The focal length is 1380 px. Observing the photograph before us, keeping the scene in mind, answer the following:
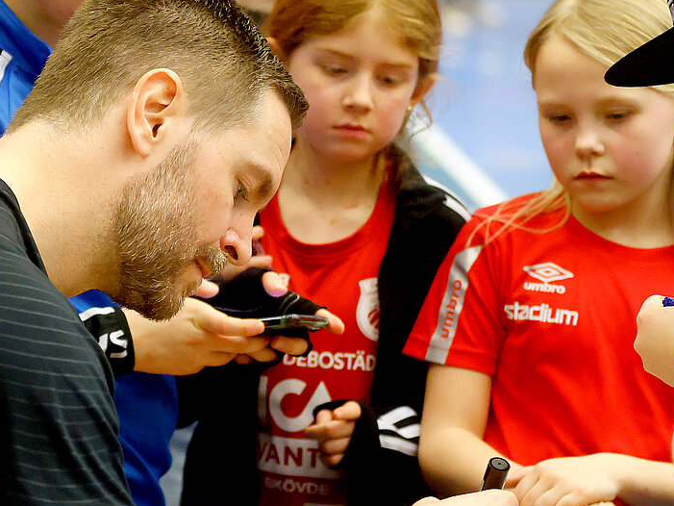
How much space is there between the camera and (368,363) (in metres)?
2.51

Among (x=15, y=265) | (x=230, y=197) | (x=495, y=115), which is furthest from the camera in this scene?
(x=495, y=115)

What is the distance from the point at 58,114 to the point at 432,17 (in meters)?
1.13

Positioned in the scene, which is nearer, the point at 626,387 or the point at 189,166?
the point at 189,166

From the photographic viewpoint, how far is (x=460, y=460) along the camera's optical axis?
2236 mm

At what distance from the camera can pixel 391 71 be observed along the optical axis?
2543mm

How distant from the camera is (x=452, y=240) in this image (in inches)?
101

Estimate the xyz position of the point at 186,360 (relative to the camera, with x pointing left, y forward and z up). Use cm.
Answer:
(24, 219, -17)

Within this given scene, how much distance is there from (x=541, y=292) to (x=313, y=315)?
44 cm

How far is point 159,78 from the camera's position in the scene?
1592mm

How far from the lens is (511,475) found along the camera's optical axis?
192 centimetres

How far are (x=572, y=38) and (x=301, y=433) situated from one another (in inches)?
33.6

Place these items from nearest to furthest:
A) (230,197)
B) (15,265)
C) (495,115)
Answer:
(15,265) < (230,197) < (495,115)

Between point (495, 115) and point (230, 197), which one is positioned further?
point (495, 115)

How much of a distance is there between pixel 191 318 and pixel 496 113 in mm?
8662

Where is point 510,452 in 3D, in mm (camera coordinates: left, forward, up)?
(-291, 2317, -336)

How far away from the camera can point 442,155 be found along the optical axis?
875cm

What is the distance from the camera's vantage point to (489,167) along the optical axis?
856 centimetres

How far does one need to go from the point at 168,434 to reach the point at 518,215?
0.74 meters

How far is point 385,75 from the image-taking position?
8.35 ft

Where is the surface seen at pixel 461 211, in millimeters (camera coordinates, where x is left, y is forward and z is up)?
(-239, 2644, 80)

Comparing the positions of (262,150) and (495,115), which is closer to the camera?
(262,150)

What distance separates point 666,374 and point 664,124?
2.34 feet
